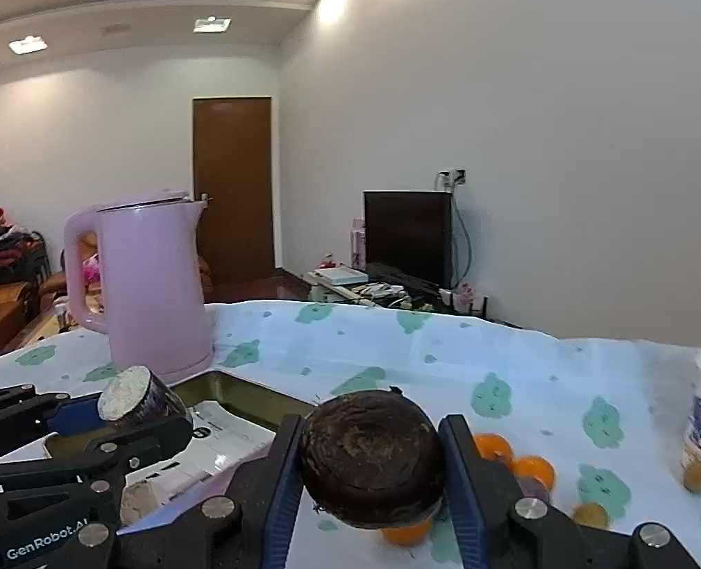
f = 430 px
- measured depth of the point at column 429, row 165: 213 cm
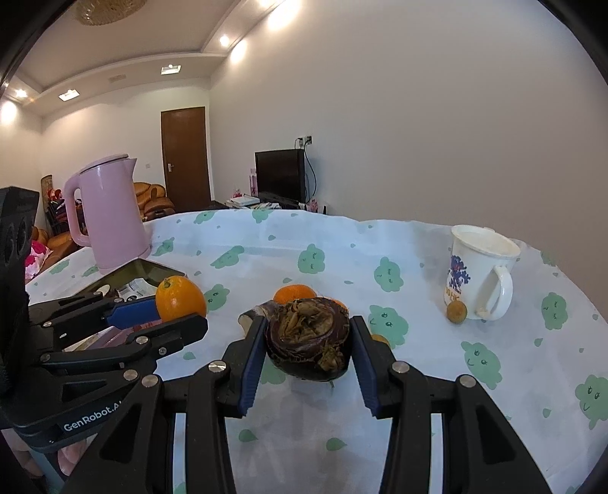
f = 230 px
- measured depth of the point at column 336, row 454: 12 cm
